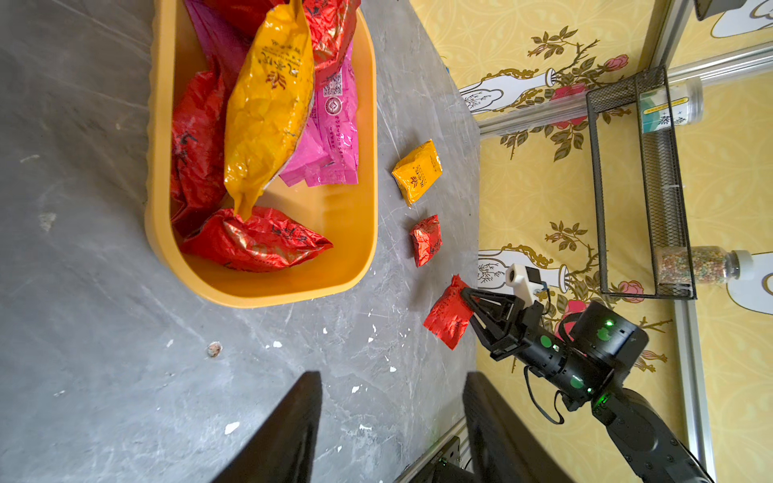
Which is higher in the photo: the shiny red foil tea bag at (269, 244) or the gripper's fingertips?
The shiny red foil tea bag at (269, 244).
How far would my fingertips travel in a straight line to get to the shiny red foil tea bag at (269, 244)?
12.9 cm.
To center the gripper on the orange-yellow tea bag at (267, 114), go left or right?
Left.
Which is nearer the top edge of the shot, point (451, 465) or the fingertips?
The fingertips.
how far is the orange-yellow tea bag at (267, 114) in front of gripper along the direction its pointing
9.4 cm.
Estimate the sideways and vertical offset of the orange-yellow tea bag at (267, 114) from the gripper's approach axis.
Left: 6.5 cm, up: 7.6 cm.
